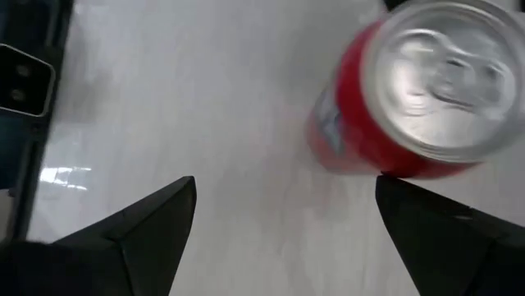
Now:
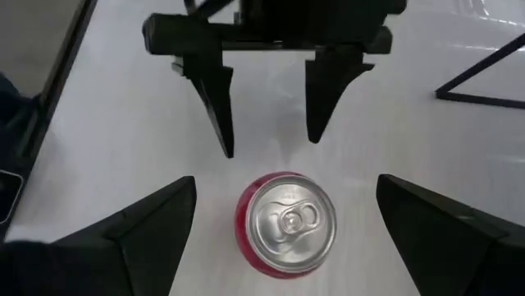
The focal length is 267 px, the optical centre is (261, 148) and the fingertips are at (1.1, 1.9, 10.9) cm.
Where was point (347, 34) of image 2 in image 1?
out of view
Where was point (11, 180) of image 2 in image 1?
[40, 66]
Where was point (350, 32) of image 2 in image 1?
out of view
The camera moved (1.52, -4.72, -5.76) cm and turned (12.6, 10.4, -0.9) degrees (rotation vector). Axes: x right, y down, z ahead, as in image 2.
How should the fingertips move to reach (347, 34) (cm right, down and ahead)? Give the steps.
Match in image 1: out of view, so can't triangulate
Estimated depth ≈ 13.8 cm
Right of the camera = (x − centre x) × depth ÷ focal length = (347 − 261) × 13.8 ÷ 267 = 4.4 cm
Down from the camera = (y − centre y) × depth ÷ focal length = (34 − 148) × 13.8 ÷ 267 = -5.9 cm
From the fingertips = (right, down, depth) − fingertips = (4.4, -5.9, 13.8) − (1.1, 1.9, 10.9) = (3.3, -7.8, 2.9) cm
Is that point where the fingertips would close? no
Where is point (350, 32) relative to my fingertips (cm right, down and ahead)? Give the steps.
Match in image 1: out of view, so can't triangulate
Estimated depth ≈ 13.7 cm
Right of the camera = (x − centre x) × depth ÷ focal length = (350 − 261) × 13.7 ÷ 267 = 4.6 cm
Down from the camera = (y − centre y) × depth ÷ focal length = (32 − 148) × 13.7 ÷ 267 = -6.0 cm
From the fingertips = (right, down, depth) − fingertips = (4.6, -6.0, 13.7) − (1.1, 1.9, 10.9) = (3.5, -7.9, 2.8) cm
Is that point where the fingertips would close? no
